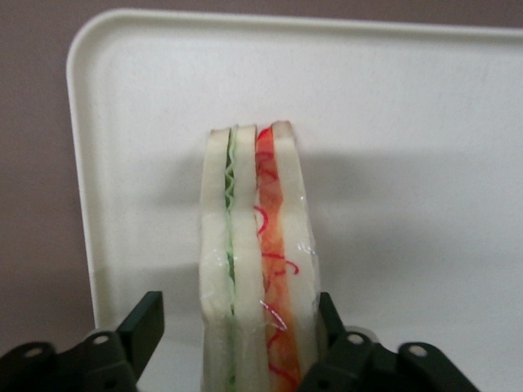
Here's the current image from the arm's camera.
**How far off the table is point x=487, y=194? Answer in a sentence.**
Point x=487, y=194 is 0mm above the table.

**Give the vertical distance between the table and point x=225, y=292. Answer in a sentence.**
Measured up from the table, point x=225, y=292 is at 75mm.

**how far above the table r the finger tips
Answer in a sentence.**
The tool tip's height over the table is 47mm.

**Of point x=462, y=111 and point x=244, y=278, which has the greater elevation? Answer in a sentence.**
The one that's higher is point x=244, y=278.

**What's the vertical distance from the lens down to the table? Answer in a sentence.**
The lens's height over the table is 193mm.

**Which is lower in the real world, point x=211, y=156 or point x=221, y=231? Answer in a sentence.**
Of point x=211, y=156 and point x=221, y=231, point x=211, y=156 is lower.

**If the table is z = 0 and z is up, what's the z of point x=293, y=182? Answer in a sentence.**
Measured up from the table, point x=293, y=182 is at 46mm.

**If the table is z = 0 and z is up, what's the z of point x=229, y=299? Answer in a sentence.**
Point x=229, y=299 is 76mm above the table.

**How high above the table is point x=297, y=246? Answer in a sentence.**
Point x=297, y=246 is 66mm above the table.

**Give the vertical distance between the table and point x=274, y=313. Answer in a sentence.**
Relative to the table, the height of point x=274, y=313 is 79mm.

